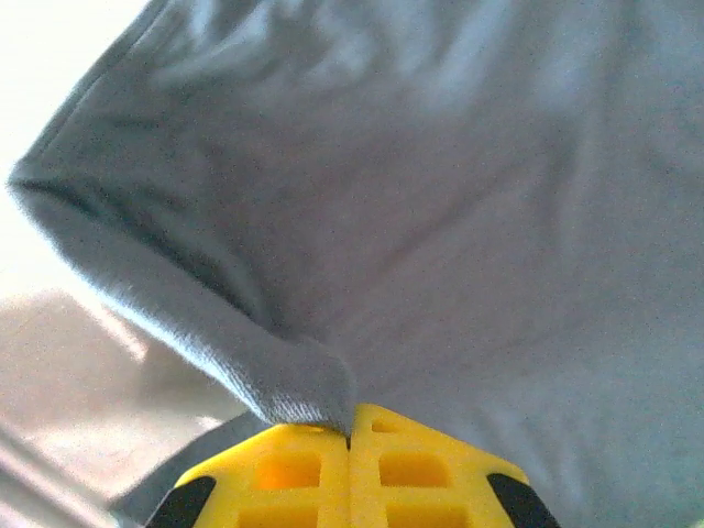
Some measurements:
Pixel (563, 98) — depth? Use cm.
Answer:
25.2 cm
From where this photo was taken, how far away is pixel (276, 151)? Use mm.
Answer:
212 mm
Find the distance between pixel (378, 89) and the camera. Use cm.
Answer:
21.8 cm
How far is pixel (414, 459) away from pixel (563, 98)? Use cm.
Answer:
25.2 cm
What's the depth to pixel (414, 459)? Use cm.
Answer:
7.1 cm
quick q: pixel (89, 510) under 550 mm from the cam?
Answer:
yes
